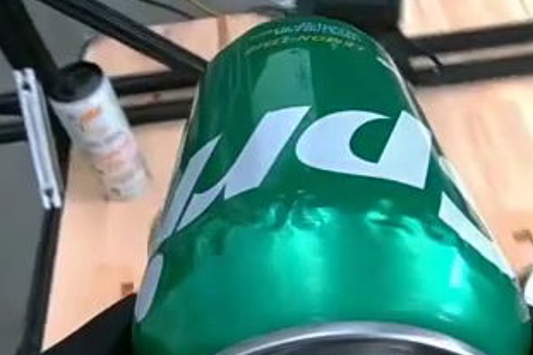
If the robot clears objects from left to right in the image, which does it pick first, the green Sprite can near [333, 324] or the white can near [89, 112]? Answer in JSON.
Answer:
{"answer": "the white can"}
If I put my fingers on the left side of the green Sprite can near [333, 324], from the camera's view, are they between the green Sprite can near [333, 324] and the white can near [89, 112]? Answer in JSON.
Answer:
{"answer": "yes"}
